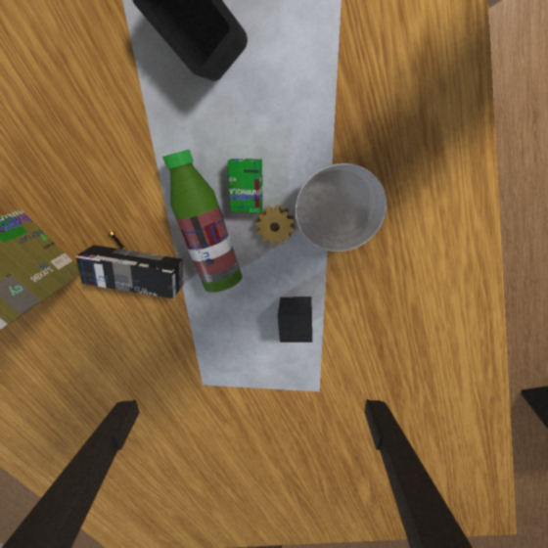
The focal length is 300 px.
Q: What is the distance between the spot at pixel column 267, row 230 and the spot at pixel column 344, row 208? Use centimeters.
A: 9.6 centimeters
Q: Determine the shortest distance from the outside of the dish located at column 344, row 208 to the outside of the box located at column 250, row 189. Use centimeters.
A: 4.3 centimeters
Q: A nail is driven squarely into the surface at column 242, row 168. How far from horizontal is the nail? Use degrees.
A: 90 deg
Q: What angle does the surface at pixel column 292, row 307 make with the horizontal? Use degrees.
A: 90 deg
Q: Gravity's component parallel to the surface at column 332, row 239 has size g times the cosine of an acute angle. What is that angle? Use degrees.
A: 17 deg
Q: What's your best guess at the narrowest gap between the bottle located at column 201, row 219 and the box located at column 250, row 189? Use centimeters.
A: 1.1 centimeters
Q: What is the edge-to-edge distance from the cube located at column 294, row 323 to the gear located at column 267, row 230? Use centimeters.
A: 8.6 centimeters
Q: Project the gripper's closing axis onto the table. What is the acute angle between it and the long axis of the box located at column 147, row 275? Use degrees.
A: 8 deg
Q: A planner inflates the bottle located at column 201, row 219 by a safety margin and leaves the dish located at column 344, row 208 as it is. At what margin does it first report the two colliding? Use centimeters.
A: 8.6 centimeters
